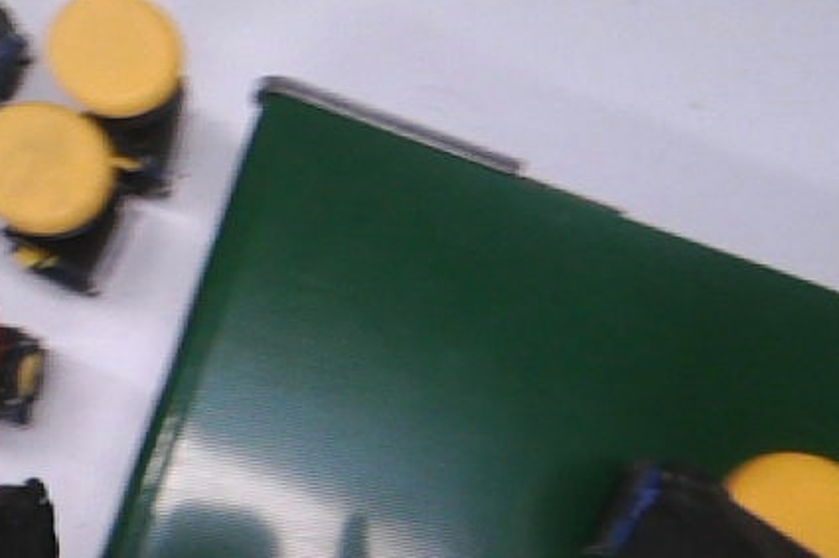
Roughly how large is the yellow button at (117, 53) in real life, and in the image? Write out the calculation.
True span ≈ 3.8 cm
Edge pixels: (67, 3), (165, 101)
Apparent span = √((165 - 67)² + (101 - 3)²) = 139 px
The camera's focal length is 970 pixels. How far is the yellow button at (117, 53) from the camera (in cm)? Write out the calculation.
Distance from the camera = focal length · true span / apparent span = 970 · 3.8 / 139 = 26.5 cm
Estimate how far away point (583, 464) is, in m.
0.27
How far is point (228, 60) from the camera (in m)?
0.35
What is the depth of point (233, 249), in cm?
27.0
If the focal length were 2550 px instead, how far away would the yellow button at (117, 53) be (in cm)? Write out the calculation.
Distance from the camera = focal length · true span / apparent span = 2550 · 3.8 / 139 = 69.7 cm
